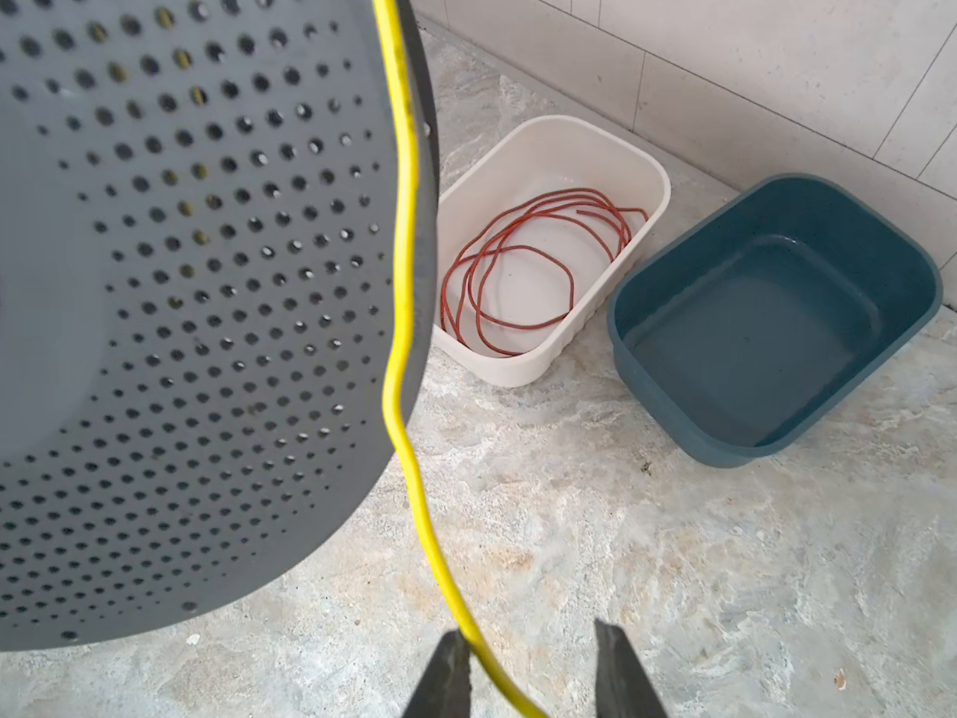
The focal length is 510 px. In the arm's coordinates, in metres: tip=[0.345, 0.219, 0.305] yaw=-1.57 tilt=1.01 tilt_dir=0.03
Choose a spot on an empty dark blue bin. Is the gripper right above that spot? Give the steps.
Empty dark blue bin: at (929, 285)
Spot straight below the gripper: (548, 687)
Gap right in the image ≈ 0.296 m
Gap up in the image ≈ 0.244 m
Image right, in the arm's axes = (cos(yaw), sin(yaw)) = (cos(-1.57), sin(-1.57)) = (0.001, -1.000)
Image up, in the arm's axes = (-sin(yaw), cos(yaw)) = (1.000, 0.001)
Move = gap right * image right + gap up * image up = 0.296 * (0.001, -1.000) + 0.244 * (1.000, 0.001) = (0.244, -0.296) m
Target = tip + move = (0.345, 0.219) + (0.244, -0.296) = (0.589, -0.077) m
Distance to move = sqrt(0.244^2 + (-0.296)^2) = 0.384 m
Lined up (within 0.02 m)? 0.384 >= 0.02, so no
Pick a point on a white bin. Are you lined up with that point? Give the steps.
White bin: at (652, 190)
Spot straight below the gripper: (548, 687)
Gap right in the image ≈ 0.101 m
Gap up in the image ≈ 0.361 m
Image right, in the arm's axes = (cos(yaw), sin(yaw)) = (cos(-1.57), sin(-1.57)) = (0.001, -1.000)
Image up, in the arm's axes = (-sin(yaw), cos(yaw)) = (1.000, 0.001)
Move = gap right * image right + gap up * image up = 0.101 * (0.001, -1.000) + 0.361 * (1.000, 0.001) = (0.361, -0.101) m
Target = tip + move = (0.345, 0.219) + (0.361, -0.101) = (0.706, 0.118) m
Distance to move = sqrt(0.361^2 + (-0.101)^2) = 0.375 m
Lined up (within 0.02 m)? 0.375 >= 0.02, so no
